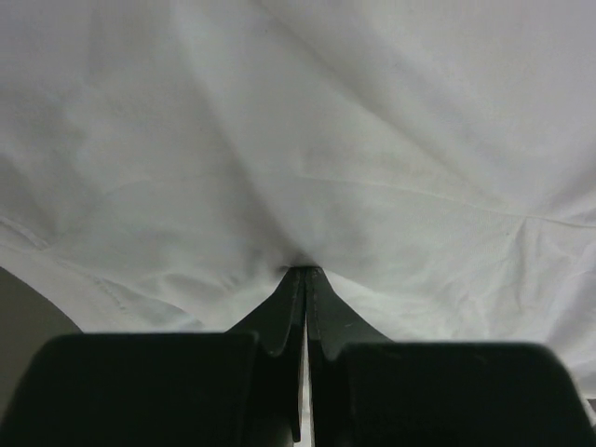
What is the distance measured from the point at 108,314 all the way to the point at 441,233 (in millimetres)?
135

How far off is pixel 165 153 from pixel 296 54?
0.05m

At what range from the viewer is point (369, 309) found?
0.17 metres

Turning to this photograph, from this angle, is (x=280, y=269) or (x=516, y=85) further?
(x=280, y=269)

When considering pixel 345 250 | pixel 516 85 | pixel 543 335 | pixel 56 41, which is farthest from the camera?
pixel 543 335

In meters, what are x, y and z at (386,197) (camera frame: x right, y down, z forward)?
(0.028, -0.009, 0.123)

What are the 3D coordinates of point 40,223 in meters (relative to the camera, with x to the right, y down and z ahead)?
(-0.083, 0.000, 0.114)

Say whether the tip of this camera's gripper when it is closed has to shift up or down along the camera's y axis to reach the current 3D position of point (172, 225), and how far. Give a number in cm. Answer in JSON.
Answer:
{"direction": "up", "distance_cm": 1.9}

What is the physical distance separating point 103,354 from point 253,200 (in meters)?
0.09

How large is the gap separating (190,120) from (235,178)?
22mm

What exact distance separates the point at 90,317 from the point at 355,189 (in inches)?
4.50

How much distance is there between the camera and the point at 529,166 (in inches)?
4.96

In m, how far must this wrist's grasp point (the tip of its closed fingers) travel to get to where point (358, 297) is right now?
0.03

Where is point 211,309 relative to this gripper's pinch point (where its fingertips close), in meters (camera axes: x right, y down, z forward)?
(-0.039, 0.017, 0.002)

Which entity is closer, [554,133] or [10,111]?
[10,111]

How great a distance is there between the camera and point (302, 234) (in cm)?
13.0

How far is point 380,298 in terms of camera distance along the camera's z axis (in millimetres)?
162

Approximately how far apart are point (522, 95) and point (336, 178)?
61 mm

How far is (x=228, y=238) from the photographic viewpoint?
0.13 metres

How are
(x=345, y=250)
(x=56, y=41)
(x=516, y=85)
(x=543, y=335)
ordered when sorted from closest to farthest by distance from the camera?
(x=56, y=41) → (x=516, y=85) → (x=345, y=250) → (x=543, y=335)

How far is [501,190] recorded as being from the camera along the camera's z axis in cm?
13.1

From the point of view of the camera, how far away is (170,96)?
0.10 metres

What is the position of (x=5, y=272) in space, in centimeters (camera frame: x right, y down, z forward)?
(-10.4, 1.7, 12.5)

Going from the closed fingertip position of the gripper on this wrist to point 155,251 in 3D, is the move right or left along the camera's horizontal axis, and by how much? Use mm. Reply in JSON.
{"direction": "left", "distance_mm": 53}

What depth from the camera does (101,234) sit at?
0.392 ft

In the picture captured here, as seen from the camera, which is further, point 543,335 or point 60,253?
point 543,335

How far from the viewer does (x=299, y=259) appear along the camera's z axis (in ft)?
0.46
